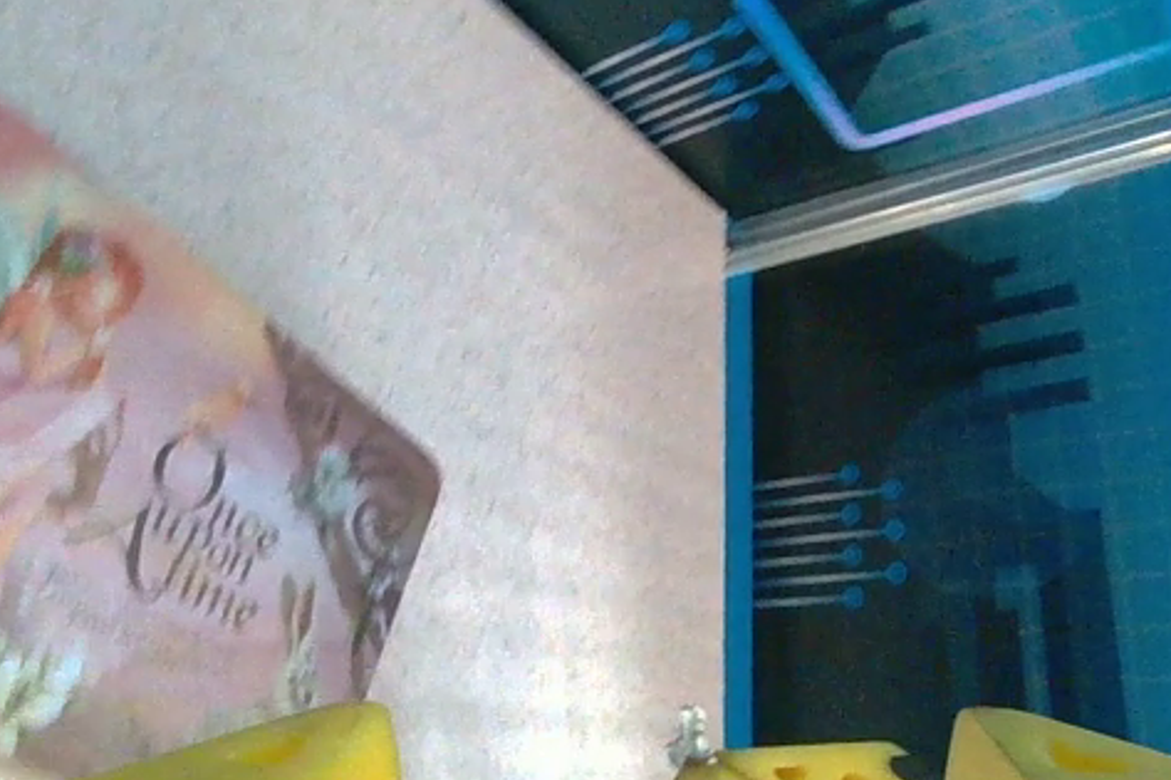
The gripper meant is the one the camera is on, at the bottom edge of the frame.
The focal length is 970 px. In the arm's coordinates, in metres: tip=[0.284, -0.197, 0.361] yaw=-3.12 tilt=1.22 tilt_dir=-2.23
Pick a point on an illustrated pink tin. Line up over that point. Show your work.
Illustrated pink tin: pixel (92, 451)
Spot straight below the gripper: left of the image
Error right in the image ≈ 0.075 m
Error up in the image ≈ 0.089 m
Image right, in the arm's axes = (cos(yaw), sin(yaw)) = (cos(-3.12), sin(-3.12)) = (-1.000, -0.022)
Image up, in the arm's axes = (-sin(yaw), cos(yaw)) = (0.022, -1.000)
Move = error right × image right + error up × image up = 0.075 × (-1.000, -0.022) + 0.089 × (0.022, -1.000) = (-0.073, -0.091) m
New position = tip + move = (0.284, -0.197) + (-0.073, -0.091) = (0.211, -0.288) m
Length of the move = √((-0.073)² + (-0.091)²) = 0.117 m
Already lined up (within 0.02 m)? 0.117 ≥ 0.02, so no
